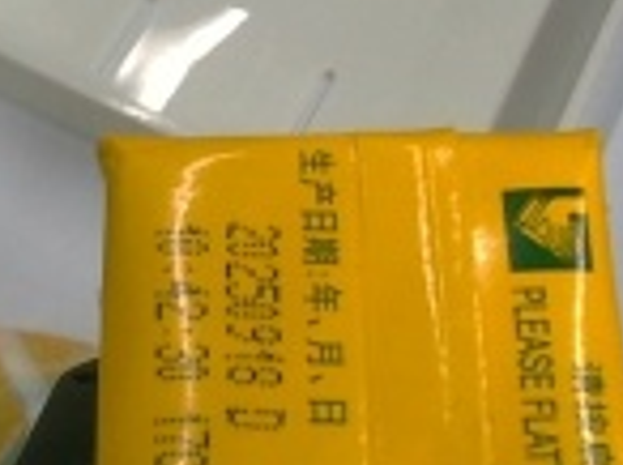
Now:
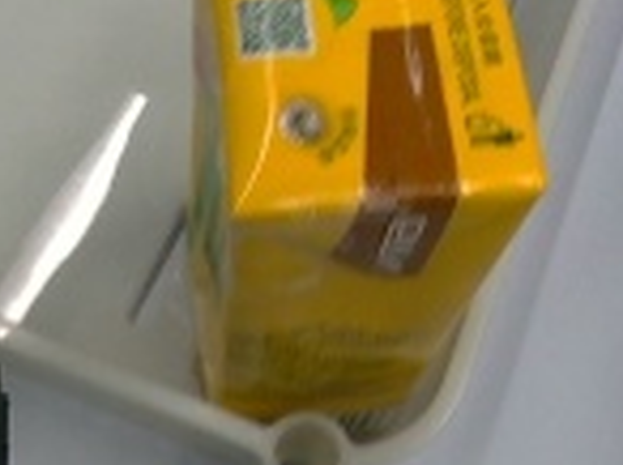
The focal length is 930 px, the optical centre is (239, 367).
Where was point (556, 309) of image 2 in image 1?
[612, 163]
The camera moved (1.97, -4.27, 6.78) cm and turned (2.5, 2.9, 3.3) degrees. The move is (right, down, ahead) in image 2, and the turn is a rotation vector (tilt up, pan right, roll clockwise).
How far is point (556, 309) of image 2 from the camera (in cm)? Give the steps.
Match in image 1: (612, 163)
Lens distortion: small
Corrected for the turn = (612, 163) rotated by (-2.5, -2.9, -3.3) degrees = (545, 189)
Shift in y = 189 - 309 = -120 px
Pixels from centre = 189 - 367 = -178 px
Depth = (focal length · move down - pixels from centre · move ahead) / shift = (930 · (-4.27) - (-178) · 6.78) / (-120) = (-3971.1 - (-1206.84)) / (-120) = -2764.26 / (-120) = 23.0 cm
